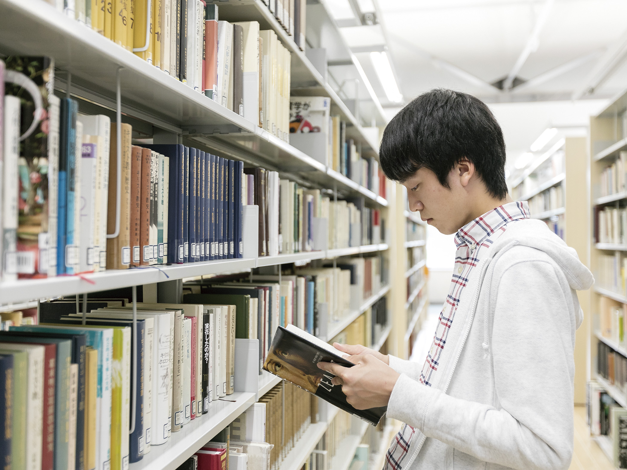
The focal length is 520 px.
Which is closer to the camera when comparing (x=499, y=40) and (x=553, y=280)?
(x=553, y=280)

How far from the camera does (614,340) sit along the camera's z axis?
3.90m

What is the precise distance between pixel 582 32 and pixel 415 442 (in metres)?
5.48

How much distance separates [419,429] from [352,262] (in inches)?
86.5

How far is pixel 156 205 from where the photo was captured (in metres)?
1.05

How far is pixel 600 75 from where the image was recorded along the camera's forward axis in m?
3.71

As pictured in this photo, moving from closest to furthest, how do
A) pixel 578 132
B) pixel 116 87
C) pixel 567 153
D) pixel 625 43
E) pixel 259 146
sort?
pixel 116 87 < pixel 259 146 < pixel 625 43 < pixel 567 153 < pixel 578 132

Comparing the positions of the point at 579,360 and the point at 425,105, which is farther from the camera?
the point at 579,360

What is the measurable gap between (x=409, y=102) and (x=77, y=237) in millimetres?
774

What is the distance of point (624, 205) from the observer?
13.8ft

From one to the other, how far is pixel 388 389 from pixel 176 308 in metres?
0.52

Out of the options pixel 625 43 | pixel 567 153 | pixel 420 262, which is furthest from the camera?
pixel 420 262

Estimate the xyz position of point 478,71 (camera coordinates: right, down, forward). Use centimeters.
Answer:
(204, -202, 641)

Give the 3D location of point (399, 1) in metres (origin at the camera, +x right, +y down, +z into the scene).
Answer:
(0.79, -2.15, 4.78)

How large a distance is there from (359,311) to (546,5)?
2.66m

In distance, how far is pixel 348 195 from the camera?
11.8 feet

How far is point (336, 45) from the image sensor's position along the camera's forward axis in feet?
8.77

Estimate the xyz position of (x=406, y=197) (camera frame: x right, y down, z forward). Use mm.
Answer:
(884, -354, 4957)

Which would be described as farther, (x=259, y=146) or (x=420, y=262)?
(x=420, y=262)

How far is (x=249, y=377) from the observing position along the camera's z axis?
1.43 metres

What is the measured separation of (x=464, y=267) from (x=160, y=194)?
2.21ft

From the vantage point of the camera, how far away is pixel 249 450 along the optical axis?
1.38 metres

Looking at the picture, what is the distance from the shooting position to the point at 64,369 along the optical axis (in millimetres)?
760
